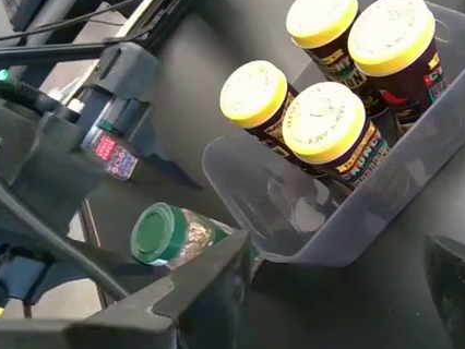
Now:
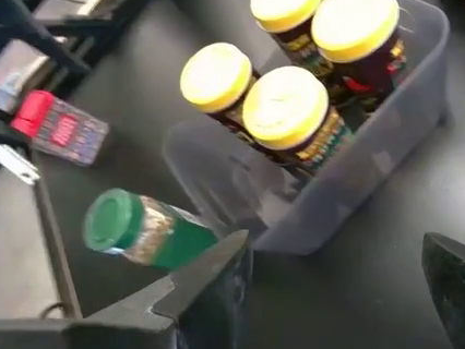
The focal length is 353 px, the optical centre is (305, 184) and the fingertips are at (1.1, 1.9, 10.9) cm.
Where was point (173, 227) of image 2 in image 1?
[213, 239]
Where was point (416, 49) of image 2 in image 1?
[452, 60]
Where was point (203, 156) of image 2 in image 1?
[239, 170]
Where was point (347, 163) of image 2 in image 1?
[384, 175]
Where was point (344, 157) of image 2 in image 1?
[381, 170]
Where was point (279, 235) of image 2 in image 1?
[315, 247]
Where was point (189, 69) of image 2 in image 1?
[228, 87]
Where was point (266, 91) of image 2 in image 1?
[305, 107]
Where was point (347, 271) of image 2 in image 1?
[382, 282]
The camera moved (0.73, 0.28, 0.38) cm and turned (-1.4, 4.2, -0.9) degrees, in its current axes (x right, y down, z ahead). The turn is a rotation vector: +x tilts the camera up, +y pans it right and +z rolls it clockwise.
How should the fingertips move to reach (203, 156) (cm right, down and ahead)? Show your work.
In image 1: (239, 170)
Lens distortion: small
Without the rotation = (239, 170) rotated by (1.4, -4.2, 0.9) degrees = (212, 160)
Parallax in x = 212 - 203 = 9 px, too small to triangulate
Depth ≈ 30.5 cm
Right of the camera = (x - centre x) × depth / focal length = (203 - 305) × 30.5 / 353 = -8.8 cm
Down from the camera = (y - centre y) × depth / focal length = (156 - 184) × 30.5 / 353 = -2.4 cm
From the fingertips = (right, down, depth) - fingertips = (-8.8, -2.4, 30.5) - (1.1, 1.9, 10.9) = (-9.9, -4.3, 19.6) cm
Between the fingers? no
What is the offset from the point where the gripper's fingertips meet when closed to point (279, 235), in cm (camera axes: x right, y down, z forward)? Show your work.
In image 1: (315, 247)
Lens distortion: small
Without the rotation = (315, 247) rotated by (1.4, -4.2, 0.9) degrees = (288, 238)
Parallax in x = 288 - 279 = 9 px, too small to triangulate
Depth ≈ 21.9 cm
Right of the camera = (x - centre x) × depth / focal length = (279 - 305) × 21.9 / 353 = -1.6 cm
Down from the camera = (y - centre y) × depth / focal length = (235 - 184) × 21.9 / 353 = 3.2 cm
From the fingertips = (right, down, depth) - fingertips = (-1.6, 3.2, 21.9) - (1.1, 1.9, 10.9) = (-2.7, 1.3, 11.0) cm
Between the fingers? no
